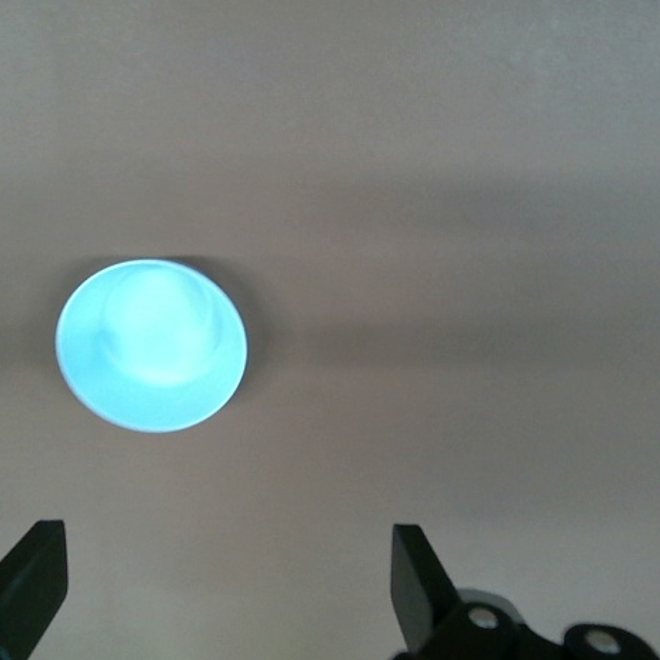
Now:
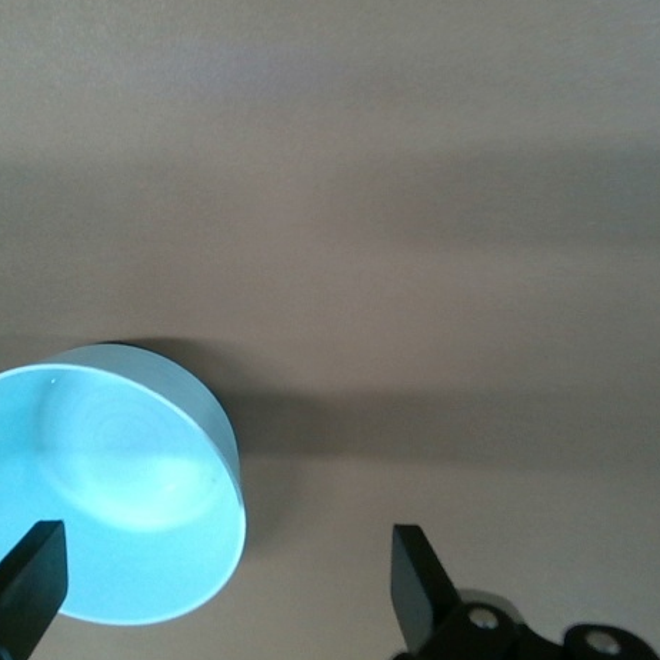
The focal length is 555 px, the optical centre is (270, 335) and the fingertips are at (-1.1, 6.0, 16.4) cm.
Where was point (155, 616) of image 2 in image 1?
[174, 425]
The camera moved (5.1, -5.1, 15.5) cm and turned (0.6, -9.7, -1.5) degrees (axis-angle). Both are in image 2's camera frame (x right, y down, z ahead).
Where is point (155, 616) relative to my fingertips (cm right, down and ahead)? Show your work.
Match in image 1: (174, 425)
Lens distortion: small
Without the rotation = (174, 425) rotated by (-0.6, 9.7, 1.5) degrees = (266, 428)
Shift in y = 428 - 616 = -188 px
Pixels from centre = 428 - 335 = 93 px
Depth = (focal length · move down - pixels from centre · move ahead) / shift = (555 · (-5.1) - 93 · 15.5) / (-188) = (-2830.5 - 1441.5) / (-188) = -4272 / (-188) = 22.7 cm
Right of the camera = (x - centre x) · depth / focal length = (155 - 270) · 22.7 / 555 = -4.7 cm
Down from the camera = (y - centre y) · depth / focal length = (616 - 335) · 22.7 / 555 = 11.5 cm
From the fingertips = (right, down, depth) - fingertips = (-4.7, 11.5, 22.7) - (-1.1, 6.0, 16.4) = (-3.6, 5.5, 6.3) cm
Would closing now pinch that exact spot? no
